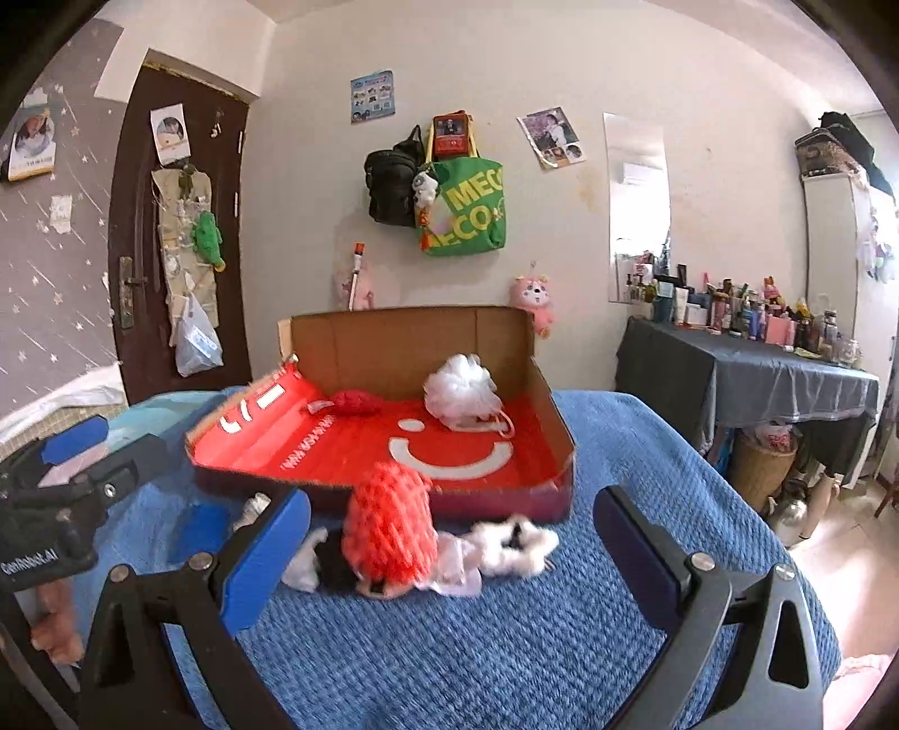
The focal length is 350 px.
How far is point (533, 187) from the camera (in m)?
1.182
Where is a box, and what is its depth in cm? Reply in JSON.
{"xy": [267, 445], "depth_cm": 35.7}
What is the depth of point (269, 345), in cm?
156.0
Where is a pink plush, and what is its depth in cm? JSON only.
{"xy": [529, 295], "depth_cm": 125.5}
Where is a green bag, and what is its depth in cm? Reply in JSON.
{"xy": [463, 221], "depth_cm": 112.7}
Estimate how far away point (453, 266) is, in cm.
133.1
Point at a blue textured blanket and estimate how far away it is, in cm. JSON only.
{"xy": [554, 649], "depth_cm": 14.8}
